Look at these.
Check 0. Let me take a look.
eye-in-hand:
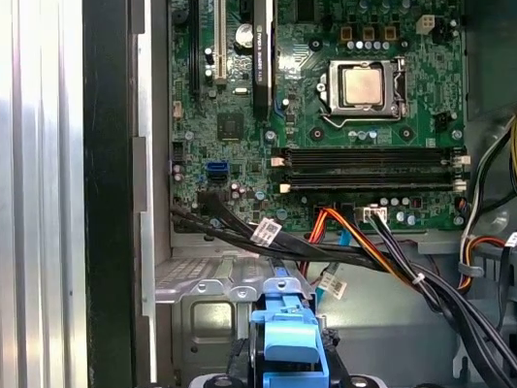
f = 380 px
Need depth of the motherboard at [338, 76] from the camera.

32 cm.

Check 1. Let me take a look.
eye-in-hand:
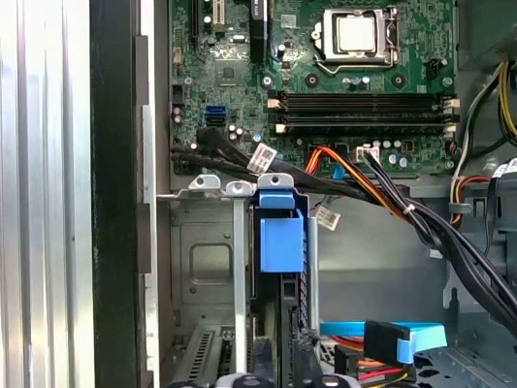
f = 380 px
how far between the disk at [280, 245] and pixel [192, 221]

17 cm.

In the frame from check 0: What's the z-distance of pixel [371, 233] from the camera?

32 cm.

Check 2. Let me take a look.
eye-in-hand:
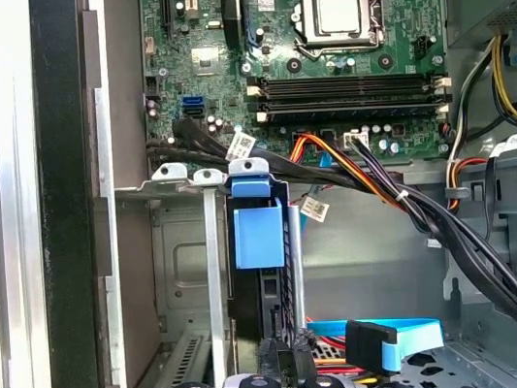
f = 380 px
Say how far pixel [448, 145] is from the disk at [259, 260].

22 cm.

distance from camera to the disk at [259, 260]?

17 cm.

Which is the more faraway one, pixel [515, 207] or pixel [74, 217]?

Pixel [515, 207].

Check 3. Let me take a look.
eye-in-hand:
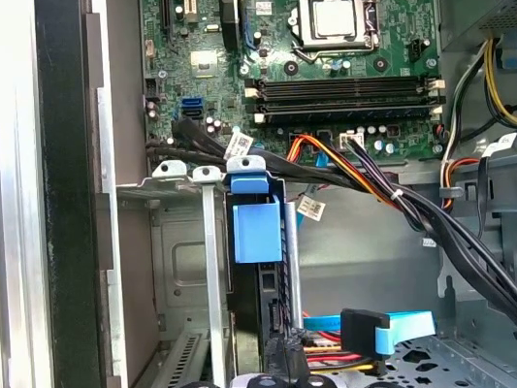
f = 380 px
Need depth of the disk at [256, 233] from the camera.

17 cm.

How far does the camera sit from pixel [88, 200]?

15 cm.

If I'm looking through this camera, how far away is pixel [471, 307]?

30 cm.

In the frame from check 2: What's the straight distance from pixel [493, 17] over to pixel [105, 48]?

27 cm.

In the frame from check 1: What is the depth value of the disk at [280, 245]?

18 cm.

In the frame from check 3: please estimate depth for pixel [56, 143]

15 cm.

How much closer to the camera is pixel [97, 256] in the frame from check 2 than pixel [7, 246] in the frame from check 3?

17 cm.

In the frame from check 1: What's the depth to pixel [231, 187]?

18 cm.

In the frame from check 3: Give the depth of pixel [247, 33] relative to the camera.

31 cm.

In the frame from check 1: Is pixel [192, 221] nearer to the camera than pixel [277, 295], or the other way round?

Pixel [277, 295].

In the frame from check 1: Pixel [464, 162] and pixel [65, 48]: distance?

36 cm.

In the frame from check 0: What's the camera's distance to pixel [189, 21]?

32 cm.

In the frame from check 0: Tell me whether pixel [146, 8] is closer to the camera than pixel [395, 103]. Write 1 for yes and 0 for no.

1

